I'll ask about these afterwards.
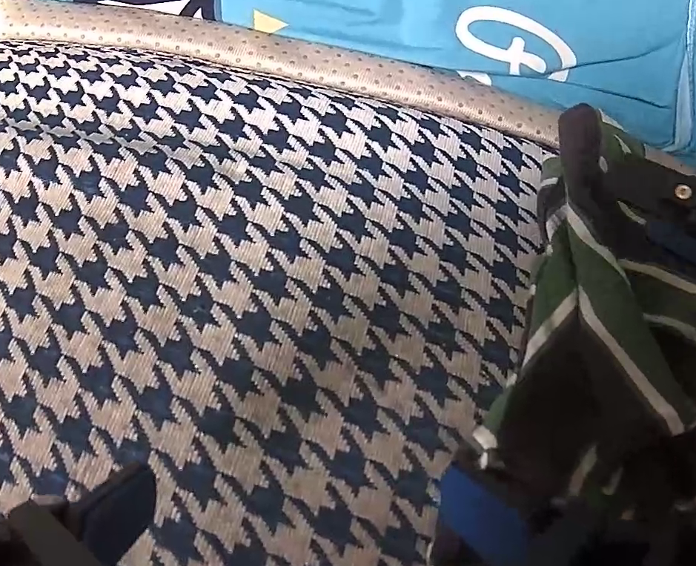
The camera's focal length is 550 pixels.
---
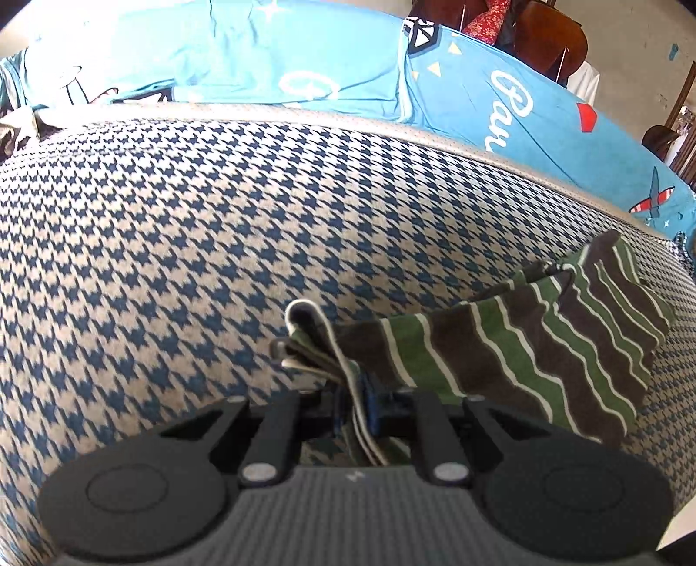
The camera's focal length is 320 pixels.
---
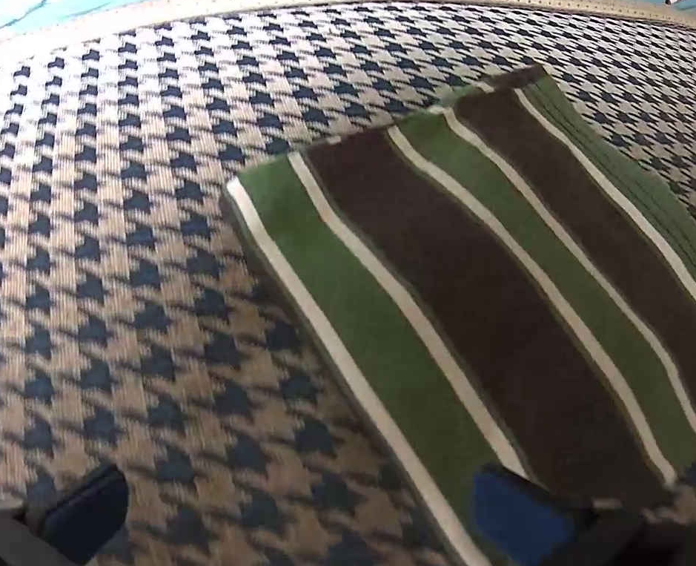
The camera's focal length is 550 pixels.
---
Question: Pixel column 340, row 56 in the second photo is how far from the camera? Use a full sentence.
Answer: Pixel column 340, row 56 in the second photo sits 37.0 cm from the camera.

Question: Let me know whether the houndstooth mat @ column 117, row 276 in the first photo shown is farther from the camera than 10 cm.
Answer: yes

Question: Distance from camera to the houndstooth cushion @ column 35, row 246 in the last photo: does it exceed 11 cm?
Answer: yes

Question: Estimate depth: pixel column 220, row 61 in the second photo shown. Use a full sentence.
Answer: Measured from the camera, pixel column 220, row 61 in the second photo shown is 35.3 cm away.

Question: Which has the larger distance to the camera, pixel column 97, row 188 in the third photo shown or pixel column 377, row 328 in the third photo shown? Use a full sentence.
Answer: Checking pixel column 97, row 188 in the third photo shown against pixel column 377, row 328 in the third photo shown, the farther from the camera turns out to be pixel column 97, row 188 in the third photo shown.

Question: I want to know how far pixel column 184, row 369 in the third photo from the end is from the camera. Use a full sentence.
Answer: In camera coordinates, pixel column 184, row 369 in the third photo from the end has a depth of 19.6 cm.

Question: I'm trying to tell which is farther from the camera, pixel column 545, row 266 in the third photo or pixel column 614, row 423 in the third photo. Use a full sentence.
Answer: As for pixel column 545, row 266 in the third photo and pixel column 614, row 423 in the third photo, the farther away is pixel column 545, row 266 in the third photo.

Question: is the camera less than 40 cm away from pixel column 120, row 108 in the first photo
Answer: yes

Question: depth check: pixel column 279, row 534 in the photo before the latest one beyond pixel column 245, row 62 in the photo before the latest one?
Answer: no

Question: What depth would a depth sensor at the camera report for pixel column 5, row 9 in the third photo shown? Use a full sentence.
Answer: From the look of it, pixel column 5, row 9 in the third photo shown is 31.7 cm from the camera.

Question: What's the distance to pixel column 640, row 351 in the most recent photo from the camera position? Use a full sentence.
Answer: The camera depth at pixel column 640, row 351 in the most recent photo is 18.6 cm.

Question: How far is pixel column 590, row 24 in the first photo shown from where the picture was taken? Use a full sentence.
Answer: From the look of it, pixel column 590, row 24 in the first photo shown is 30.0 cm from the camera.

